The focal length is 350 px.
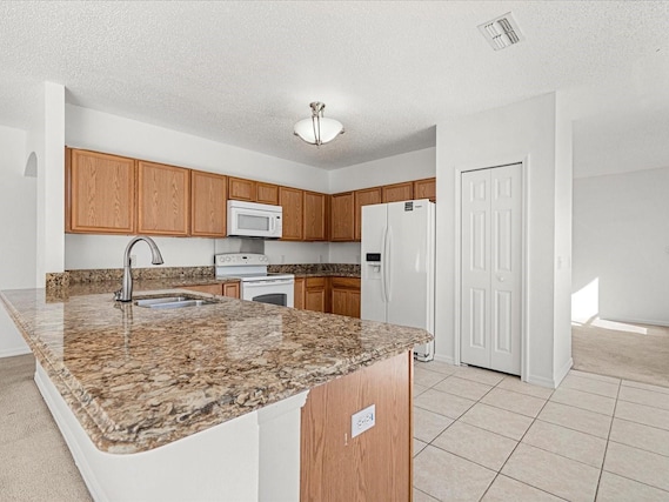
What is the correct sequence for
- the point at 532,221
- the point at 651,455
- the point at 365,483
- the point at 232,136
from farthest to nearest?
the point at 232,136
the point at 532,221
the point at 651,455
the point at 365,483

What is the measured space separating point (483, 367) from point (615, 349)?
6.71ft

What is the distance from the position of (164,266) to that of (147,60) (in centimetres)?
217

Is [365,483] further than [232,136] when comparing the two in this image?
No

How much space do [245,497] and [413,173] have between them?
4.68 m

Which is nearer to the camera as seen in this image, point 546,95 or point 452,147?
point 546,95

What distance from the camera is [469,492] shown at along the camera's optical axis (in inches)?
67.6

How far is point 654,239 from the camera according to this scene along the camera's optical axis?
5.69m

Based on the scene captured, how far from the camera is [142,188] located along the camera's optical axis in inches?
137

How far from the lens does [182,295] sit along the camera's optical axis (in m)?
2.33

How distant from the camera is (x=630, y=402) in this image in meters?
2.73

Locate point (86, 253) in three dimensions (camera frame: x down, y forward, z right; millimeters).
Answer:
(23, 3515, -2472)

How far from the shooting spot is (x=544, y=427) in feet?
7.69

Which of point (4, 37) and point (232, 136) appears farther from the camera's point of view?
point (232, 136)

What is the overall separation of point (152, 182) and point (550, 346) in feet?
13.2

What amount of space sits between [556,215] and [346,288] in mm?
2633

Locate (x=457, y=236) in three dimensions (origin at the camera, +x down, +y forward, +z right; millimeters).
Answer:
(-144, 3588, 1252)

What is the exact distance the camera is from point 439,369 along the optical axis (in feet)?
11.4

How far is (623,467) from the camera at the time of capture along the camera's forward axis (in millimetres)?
1914

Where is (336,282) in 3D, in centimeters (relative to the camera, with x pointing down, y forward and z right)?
(44, 496, 3)

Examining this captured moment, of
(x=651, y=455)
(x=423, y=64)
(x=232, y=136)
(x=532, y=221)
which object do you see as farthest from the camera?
(x=232, y=136)

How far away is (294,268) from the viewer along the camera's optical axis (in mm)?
5366

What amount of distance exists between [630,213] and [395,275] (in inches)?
187
